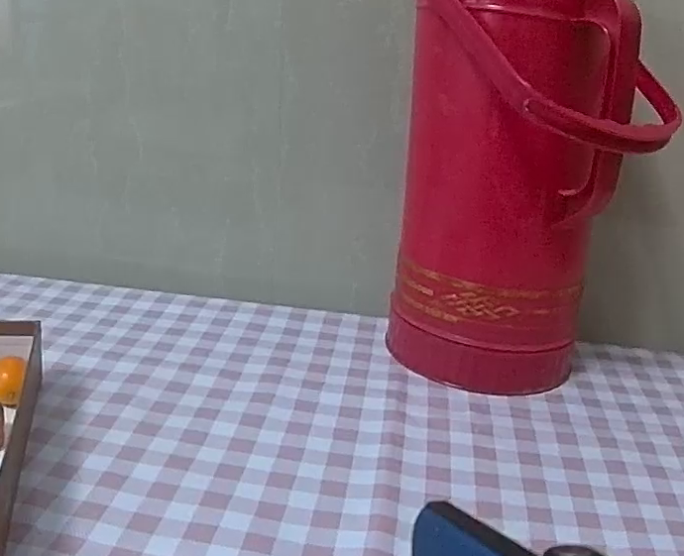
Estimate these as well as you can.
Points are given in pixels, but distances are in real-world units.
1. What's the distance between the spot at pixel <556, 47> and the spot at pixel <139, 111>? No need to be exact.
About 0.38 meters, straight-line.
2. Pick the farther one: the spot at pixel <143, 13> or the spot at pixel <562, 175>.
The spot at pixel <143, 13> is further away.
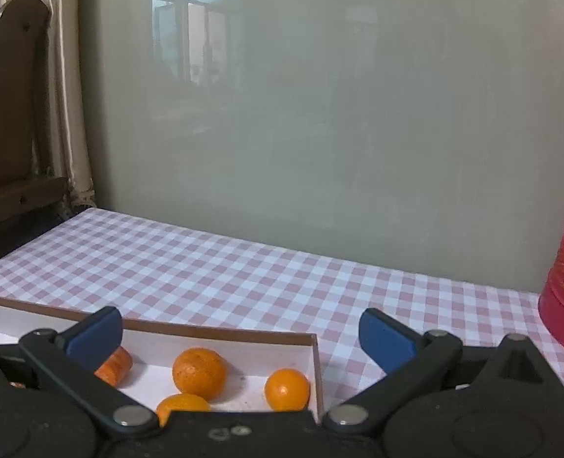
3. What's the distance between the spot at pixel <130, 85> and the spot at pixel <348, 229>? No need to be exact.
About 0.40 meters, straight-line.
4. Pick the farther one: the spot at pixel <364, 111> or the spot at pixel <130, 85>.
The spot at pixel <130, 85> is further away.
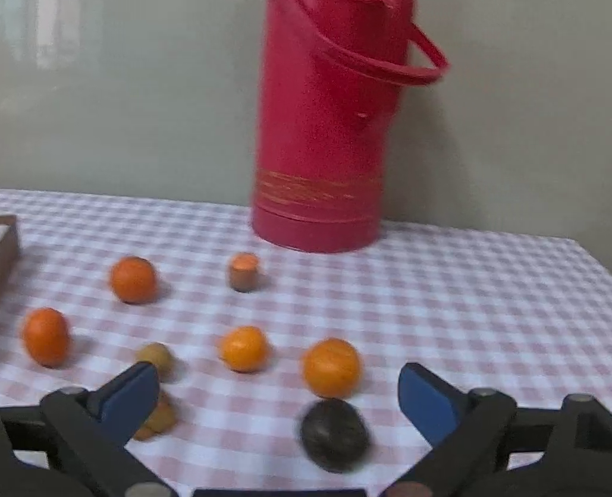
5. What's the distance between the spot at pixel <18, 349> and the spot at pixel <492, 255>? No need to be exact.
About 0.50 meters, straight-line.
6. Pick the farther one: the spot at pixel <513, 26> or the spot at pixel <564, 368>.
The spot at pixel <513, 26> is further away.
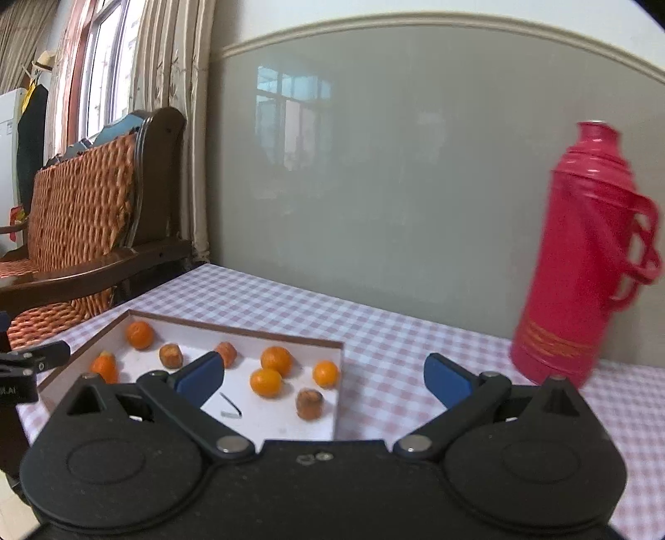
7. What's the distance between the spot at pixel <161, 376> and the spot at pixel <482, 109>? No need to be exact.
About 0.54 meters, straight-line.
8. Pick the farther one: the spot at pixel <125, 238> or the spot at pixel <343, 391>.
The spot at pixel <125, 238> is further away.
